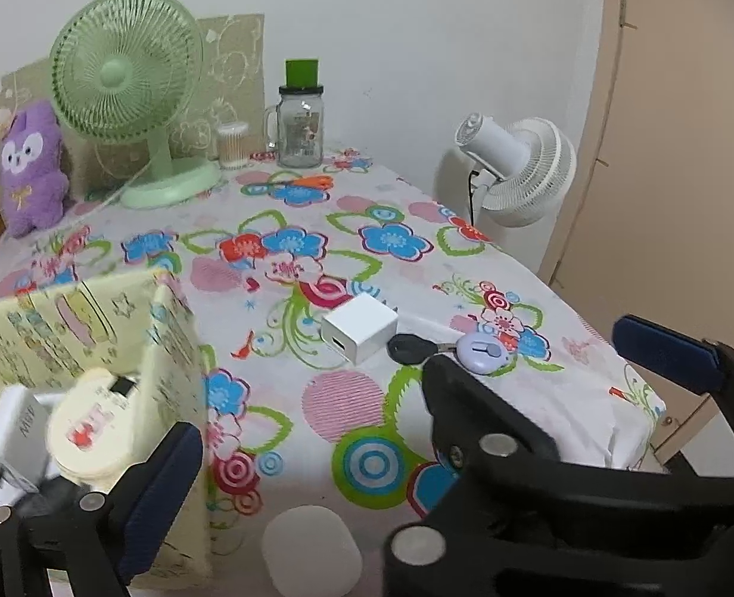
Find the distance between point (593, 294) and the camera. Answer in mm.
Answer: About 1161 mm
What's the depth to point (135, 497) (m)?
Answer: About 0.06 m
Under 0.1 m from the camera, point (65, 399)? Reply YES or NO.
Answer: NO
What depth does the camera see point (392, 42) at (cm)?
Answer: About 63 cm
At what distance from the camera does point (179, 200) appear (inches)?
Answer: About 18 in
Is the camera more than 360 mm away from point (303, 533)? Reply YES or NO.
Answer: NO
